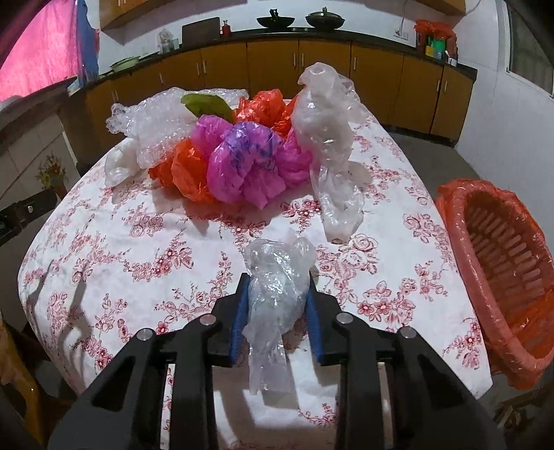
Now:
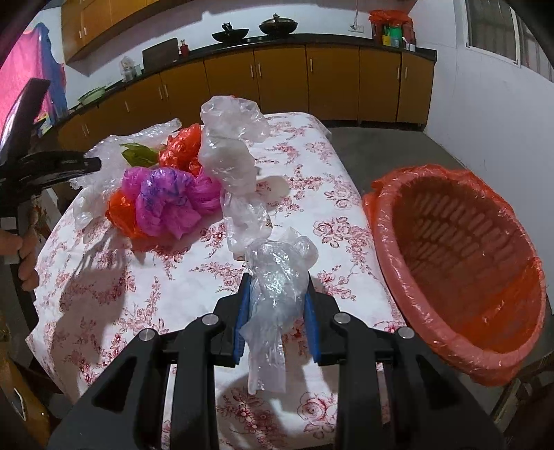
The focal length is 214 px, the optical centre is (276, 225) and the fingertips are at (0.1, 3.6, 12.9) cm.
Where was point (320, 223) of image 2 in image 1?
[408, 216]
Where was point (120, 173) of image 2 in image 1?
[179, 126]
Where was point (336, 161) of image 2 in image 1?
[406, 160]
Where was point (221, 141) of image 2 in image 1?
[325, 109]
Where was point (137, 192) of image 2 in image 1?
[214, 145]
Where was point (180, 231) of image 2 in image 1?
[264, 200]
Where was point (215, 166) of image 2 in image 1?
[315, 134]
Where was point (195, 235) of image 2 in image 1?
[274, 209]
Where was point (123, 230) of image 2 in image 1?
[185, 188]
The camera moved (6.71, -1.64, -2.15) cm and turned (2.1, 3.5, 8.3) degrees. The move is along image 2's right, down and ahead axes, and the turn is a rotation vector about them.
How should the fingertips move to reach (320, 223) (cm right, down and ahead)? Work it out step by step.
Match in image 1: (408, 216)
Lens distortion: too large to triangulate
Depth ≈ 19.8 cm
Right of the camera = (x - centre x) × depth / focal length = (320 - 276) × 19.8 / 214 = 4.1 cm
Down from the camera = (y - centre y) × depth / focal length = (223 - 225) × 19.8 / 214 = -0.2 cm
From the fingertips = (right, down, depth) - fingertips = (4.1, -0.2, 19.8) - (0.1, 3.6, 12.9) = (4.0, -3.8, 6.9) cm
Is that point where the fingertips would close? no
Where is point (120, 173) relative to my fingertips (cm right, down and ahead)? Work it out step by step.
Match in image 1: (179, 126)
Lens distortion: too large to triangulate
Depth ≈ 20.0 cm
Right of the camera ≈ -18.7 cm
Down from the camera ≈ -6.2 cm
From the fingertips = (right, down, depth) - fingertips = (-18.7, -6.2, 20.0) - (0.1, 3.6, 12.9) = (-18.8, -9.8, 7.1) cm
Is that point where the fingertips would close? no
